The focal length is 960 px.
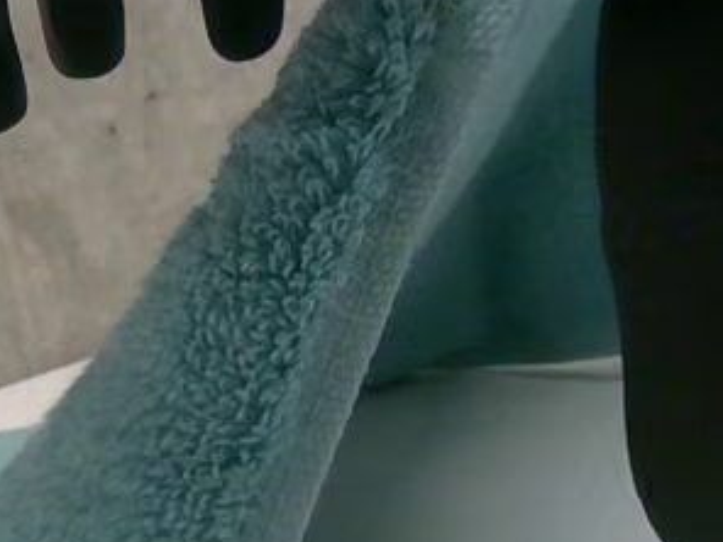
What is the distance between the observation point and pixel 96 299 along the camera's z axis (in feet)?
2.260

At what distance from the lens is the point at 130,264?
0.700 meters

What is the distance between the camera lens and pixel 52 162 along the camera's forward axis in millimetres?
671

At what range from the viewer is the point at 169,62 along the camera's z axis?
0.709 metres

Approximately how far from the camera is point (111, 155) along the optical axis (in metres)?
0.690

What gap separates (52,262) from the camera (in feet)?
2.207

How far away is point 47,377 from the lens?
656 millimetres

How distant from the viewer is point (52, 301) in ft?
2.209
